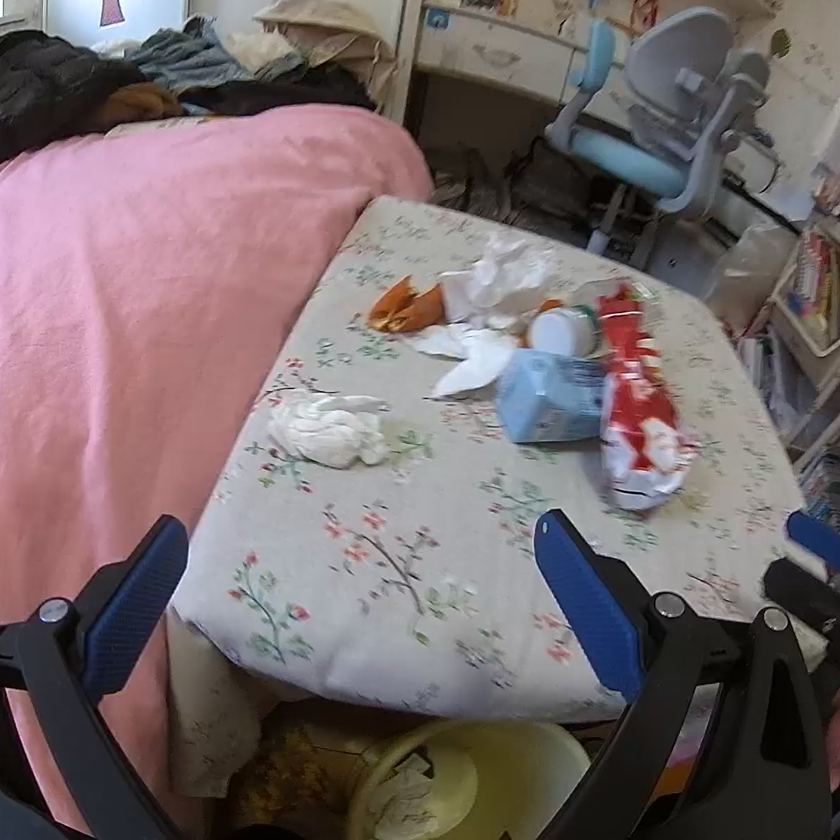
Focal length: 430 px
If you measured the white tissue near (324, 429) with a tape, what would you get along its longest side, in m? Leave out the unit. 0.062
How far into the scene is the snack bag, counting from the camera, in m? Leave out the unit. 0.201
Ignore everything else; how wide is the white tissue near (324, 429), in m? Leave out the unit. 0.037
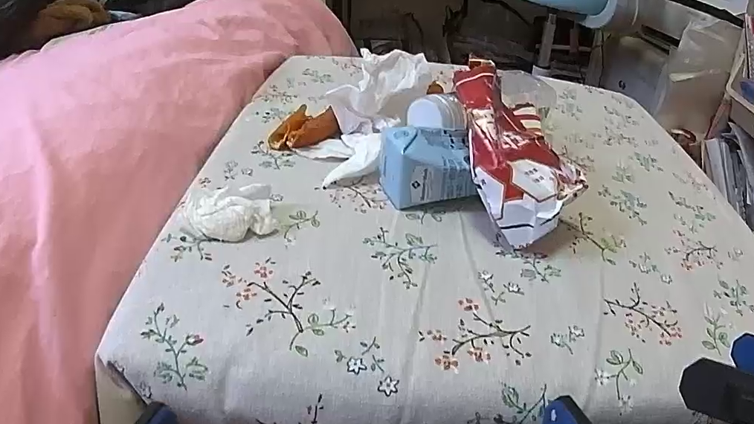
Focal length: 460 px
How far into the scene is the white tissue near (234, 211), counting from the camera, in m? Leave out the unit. 0.270
